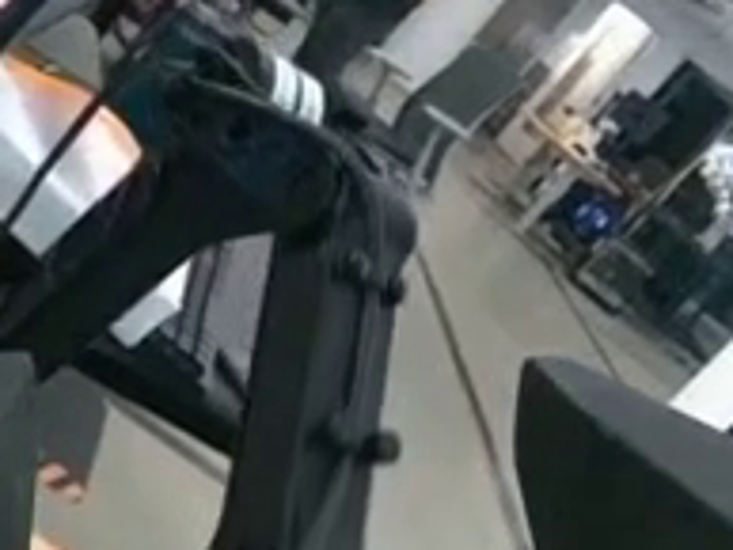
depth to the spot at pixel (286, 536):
1.4ft
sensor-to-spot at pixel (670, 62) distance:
18.0ft
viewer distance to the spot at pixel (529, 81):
18.3ft
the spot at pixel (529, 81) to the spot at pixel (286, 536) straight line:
17.3ft
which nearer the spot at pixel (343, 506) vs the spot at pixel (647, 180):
the spot at pixel (343, 506)
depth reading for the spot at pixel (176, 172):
1.8ft
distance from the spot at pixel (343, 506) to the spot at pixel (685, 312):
18.2ft
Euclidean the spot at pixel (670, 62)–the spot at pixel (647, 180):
1.7ft
